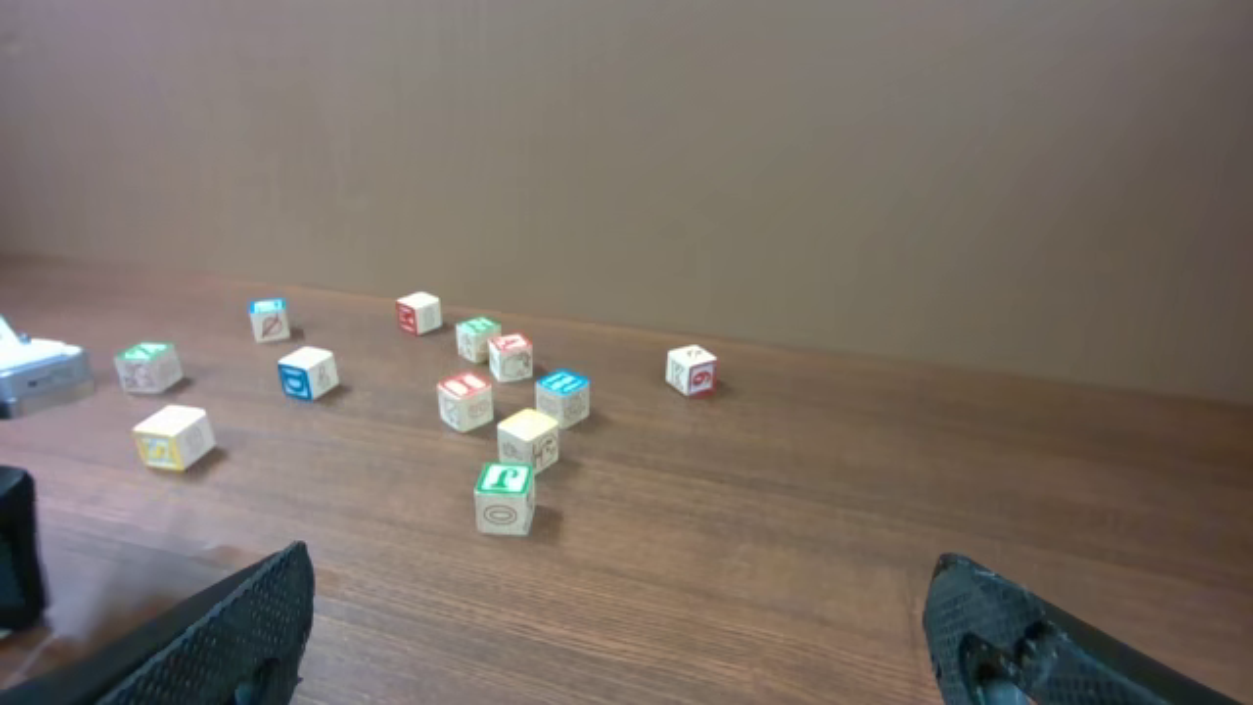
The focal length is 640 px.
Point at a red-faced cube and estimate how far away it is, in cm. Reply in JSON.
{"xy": [690, 361], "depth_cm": 51.8}
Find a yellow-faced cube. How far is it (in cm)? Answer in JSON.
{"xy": [529, 429], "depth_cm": 41.6}
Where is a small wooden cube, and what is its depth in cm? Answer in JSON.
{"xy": [171, 433], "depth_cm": 40.1}
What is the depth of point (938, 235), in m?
0.545
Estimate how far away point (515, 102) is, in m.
0.584
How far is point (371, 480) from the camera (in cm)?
40.7
